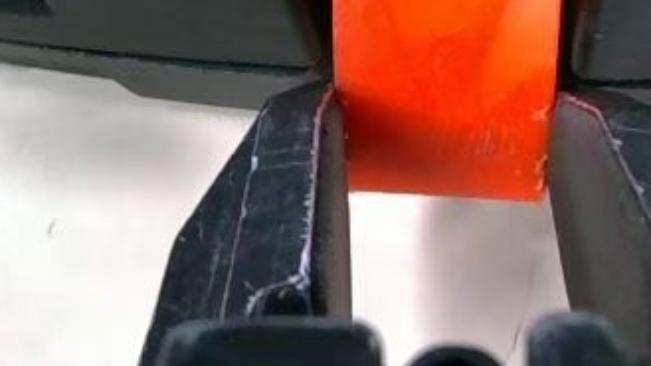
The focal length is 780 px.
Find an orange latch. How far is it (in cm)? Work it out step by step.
Position in the image: (444, 16)
Opposite edges: (334, 58), (556, 62)
Size in pixels = sqrt((556 - 334)**2 + (62 - 58)**2) = 222 px
Physical size ~ 2.9 cm
Depth = focal length * physical size / size in pixels = 780 * 2.9 / 222 = 10.2 cm
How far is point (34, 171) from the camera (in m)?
0.135
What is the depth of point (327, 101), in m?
0.096
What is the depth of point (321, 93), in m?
0.098
